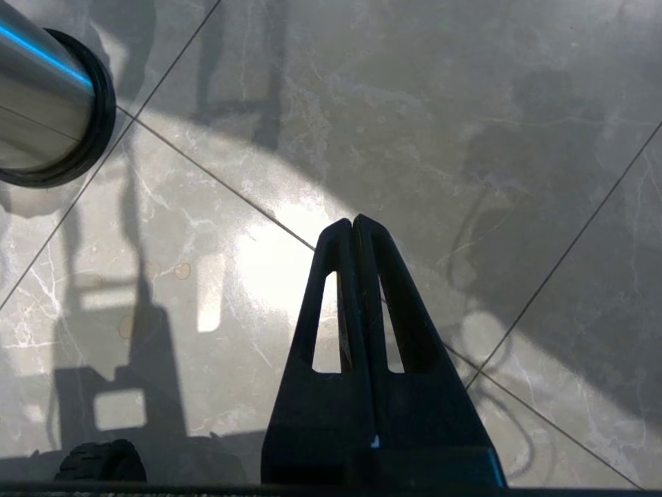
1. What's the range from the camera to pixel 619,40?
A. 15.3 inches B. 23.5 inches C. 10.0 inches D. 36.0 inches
B. 23.5 inches
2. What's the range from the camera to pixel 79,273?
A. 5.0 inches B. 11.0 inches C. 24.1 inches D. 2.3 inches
C. 24.1 inches
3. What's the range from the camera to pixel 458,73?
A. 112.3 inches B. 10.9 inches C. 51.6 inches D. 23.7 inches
D. 23.7 inches
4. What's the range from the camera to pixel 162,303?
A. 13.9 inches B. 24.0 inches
B. 24.0 inches
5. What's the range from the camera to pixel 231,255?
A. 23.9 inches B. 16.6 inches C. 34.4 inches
A. 23.9 inches
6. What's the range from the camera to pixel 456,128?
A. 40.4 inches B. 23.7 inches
B. 23.7 inches
